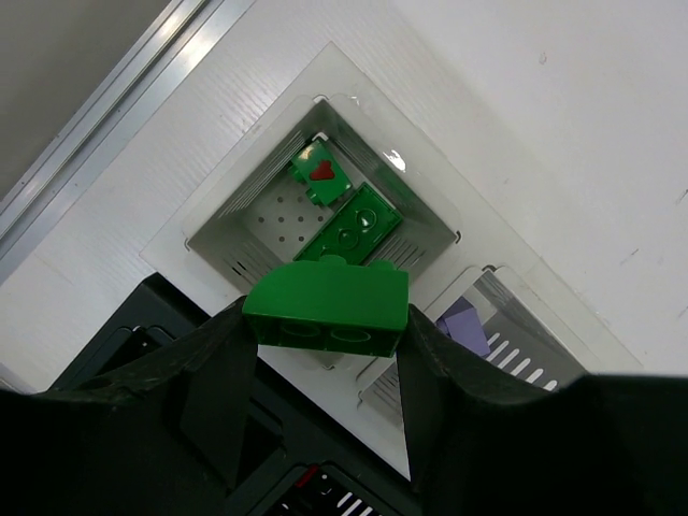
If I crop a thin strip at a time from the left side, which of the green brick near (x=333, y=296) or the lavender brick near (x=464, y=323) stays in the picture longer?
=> the lavender brick
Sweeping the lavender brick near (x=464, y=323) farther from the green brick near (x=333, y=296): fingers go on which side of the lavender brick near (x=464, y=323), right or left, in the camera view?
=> left
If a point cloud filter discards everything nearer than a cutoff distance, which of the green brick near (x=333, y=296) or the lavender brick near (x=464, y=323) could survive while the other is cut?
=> the lavender brick
